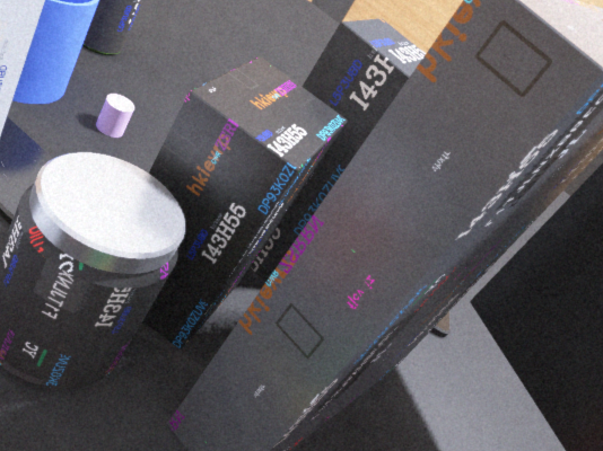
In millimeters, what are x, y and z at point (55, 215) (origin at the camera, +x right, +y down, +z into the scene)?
(-114, -4, 324)

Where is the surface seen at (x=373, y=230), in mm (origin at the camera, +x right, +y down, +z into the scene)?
(31, 2, 298)

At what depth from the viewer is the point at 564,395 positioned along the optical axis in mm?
458

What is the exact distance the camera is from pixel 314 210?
20.11 inches

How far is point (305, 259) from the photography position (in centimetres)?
32.1

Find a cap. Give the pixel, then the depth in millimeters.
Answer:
(114, 115), 578 millimeters

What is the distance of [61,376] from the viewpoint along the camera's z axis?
0.37 m

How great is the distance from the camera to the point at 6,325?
0.36 meters

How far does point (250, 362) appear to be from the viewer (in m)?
0.35

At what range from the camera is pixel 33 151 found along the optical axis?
513 millimetres

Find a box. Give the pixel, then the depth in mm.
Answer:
[420,214], 283 mm

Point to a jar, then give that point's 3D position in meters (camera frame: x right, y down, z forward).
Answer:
(79,270), at (-0.106, 0.022, 0.330)

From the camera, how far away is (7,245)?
0.35m
